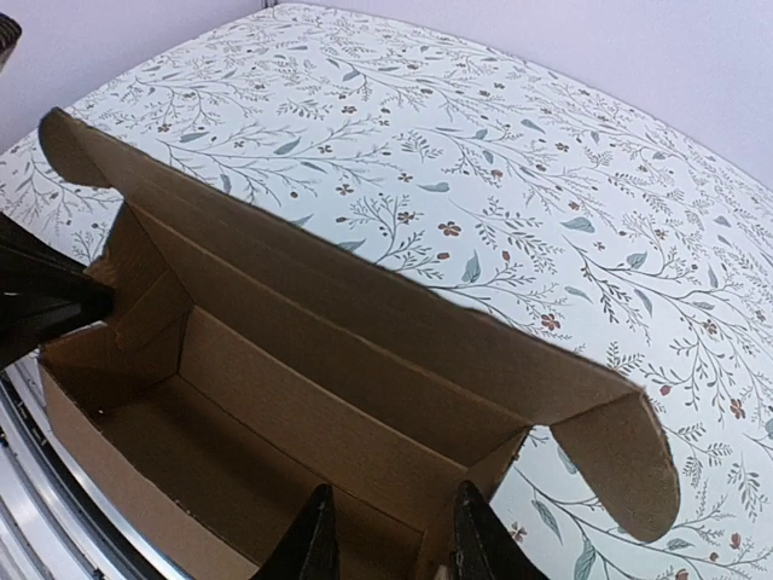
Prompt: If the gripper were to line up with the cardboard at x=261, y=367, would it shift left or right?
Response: I'm going with left.

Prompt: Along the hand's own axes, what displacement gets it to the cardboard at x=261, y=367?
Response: It's 2.5 inches to the left, 1.2 inches down and 3.9 inches forward.

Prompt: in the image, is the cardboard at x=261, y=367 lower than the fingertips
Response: No.

